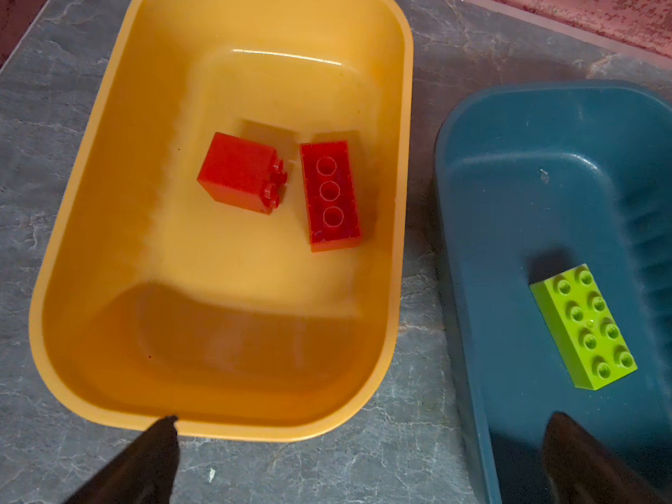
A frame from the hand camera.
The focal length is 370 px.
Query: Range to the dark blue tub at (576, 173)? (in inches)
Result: 10.7in.
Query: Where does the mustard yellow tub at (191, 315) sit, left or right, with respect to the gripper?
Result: Left.
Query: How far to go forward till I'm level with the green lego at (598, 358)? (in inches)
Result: 3.9in.
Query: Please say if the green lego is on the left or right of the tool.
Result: Right.
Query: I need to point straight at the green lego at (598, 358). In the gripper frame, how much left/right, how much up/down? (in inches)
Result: Right 5.6in and down 3.1in.
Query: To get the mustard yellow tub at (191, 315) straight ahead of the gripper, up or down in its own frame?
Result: Down.
